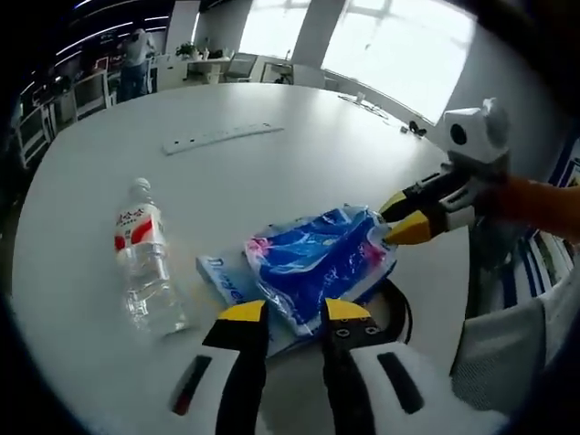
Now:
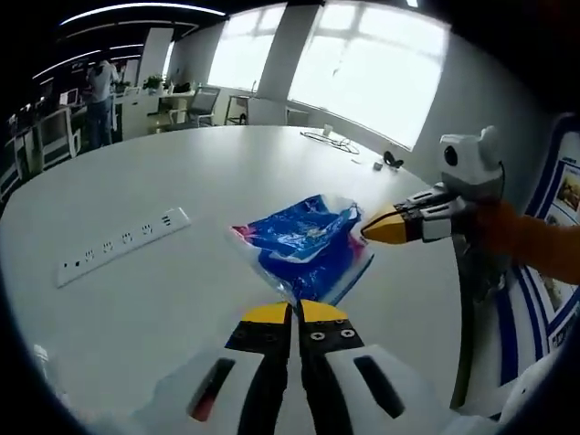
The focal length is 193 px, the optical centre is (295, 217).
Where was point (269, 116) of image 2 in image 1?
[307, 80]
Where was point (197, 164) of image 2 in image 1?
[271, 102]
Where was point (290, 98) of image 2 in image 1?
[323, 67]
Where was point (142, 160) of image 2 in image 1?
[221, 96]
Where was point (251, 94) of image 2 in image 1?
[285, 62]
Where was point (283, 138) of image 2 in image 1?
[326, 97]
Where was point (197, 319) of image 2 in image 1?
[306, 166]
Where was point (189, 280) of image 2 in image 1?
[295, 150]
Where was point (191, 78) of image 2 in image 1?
[221, 46]
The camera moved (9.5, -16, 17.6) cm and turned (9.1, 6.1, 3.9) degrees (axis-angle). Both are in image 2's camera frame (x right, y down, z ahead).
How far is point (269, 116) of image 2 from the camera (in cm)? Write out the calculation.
Match in image 1: (307, 80)
Lens distortion: too large to triangulate
Depth by eye ≈ 123.0 cm
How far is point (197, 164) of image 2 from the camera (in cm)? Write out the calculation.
Match in image 1: (271, 102)
Lens distortion: too large to triangulate
Depth by eye ≈ 47.4 cm
